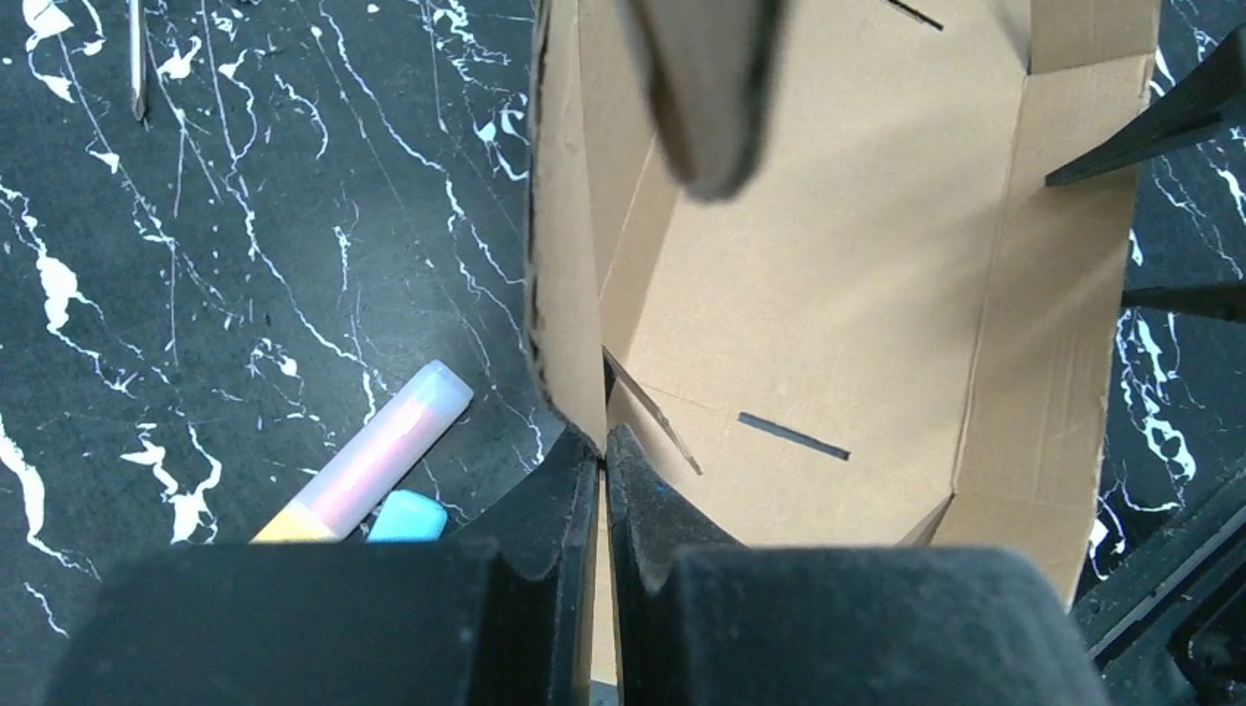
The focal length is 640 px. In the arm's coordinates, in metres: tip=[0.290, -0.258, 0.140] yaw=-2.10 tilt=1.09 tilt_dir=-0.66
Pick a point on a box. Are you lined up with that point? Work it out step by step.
Box: pixel (872, 305)
Going straight down, the gripper lands at: (528, 457)
Gap right in the image: about 0.173 m
Gap up in the image: about 0.080 m
Image right, in the arm's axes = (cos(yaw), sin(yaw)) = (cos(-2.10), sin(-2.10)) = (-0.505, -0.863)
Image up, in the arm's axes = (-sin(yaw), cos(yaw)) = (0.863, -0.505)
Move = gap right * image right + gap up * image up = 0.173 * (-0.505, -0.863) + 0.080 * (0.863, -0.505) = (-0.018, -0.190) m
Target = tip + move = (0.290, -0.258) + (-0.018, -0.190) = (0.272, -0.448) m
Length of the move = sqrt((-0.018)^2 + (-0.190)^2) = 0.191 m
Lined up (within 0.02 m)? 0.191 >= 0.02, so no
